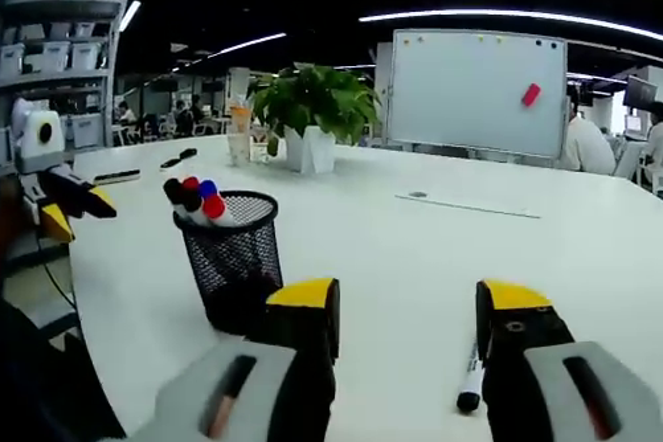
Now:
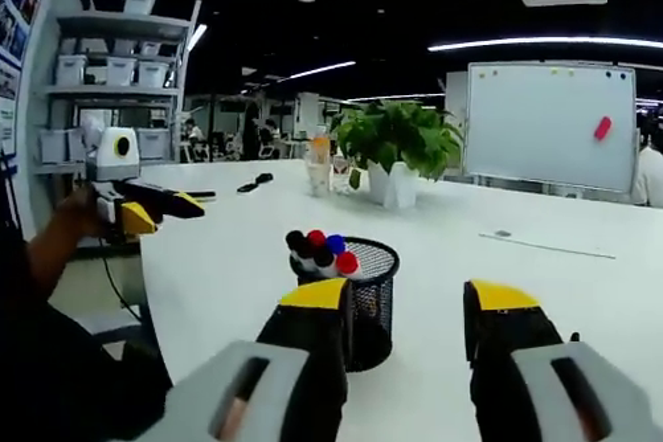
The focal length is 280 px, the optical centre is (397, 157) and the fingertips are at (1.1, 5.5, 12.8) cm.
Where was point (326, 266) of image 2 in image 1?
[194, 211]
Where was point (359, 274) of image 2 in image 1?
[228, 219]
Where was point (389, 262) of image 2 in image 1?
[267, 210]
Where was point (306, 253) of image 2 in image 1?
[177, 199]
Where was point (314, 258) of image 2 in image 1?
[184, 204]
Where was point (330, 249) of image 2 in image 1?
[200, 193]
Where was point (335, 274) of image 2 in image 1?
[206, 222]
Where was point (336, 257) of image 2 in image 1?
[204, 201]
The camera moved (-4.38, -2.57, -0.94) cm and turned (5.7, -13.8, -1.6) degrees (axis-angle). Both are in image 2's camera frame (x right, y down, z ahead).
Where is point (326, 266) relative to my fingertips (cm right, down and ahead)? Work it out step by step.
Same point in image 1: (194, 211)
Lens distortion: too large to triangulate
Estimated depth: about 16.8 cm
Right of the camera: about -4.7 cm
Down from the camera: about 7.1 cm
From the fingertips = (right, down, depth) - fingertips = (-4.7, 7.1, 16.8) - (1.1, 5.5, 12.8) = (-5.8, 1.6, 4.0) cm
Is that point where the fingertips would close? no
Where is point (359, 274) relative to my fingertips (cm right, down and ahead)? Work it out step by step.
Same point in image 1: (228, 219)
Lens distortion: too large to triangulate
Estimated depth: about 17.5 cm
Right of the camera: about -2.6 cm
Down from the camera: about 7.9 cm
From the fingertips = (right, down, depth) - fingertips = (-2.6, 7.9, 17.5) - (1.1, 5.5, 12.8) = (-3.7, 2.4, 4.7) cm
Is that point where the fingertips would close? no
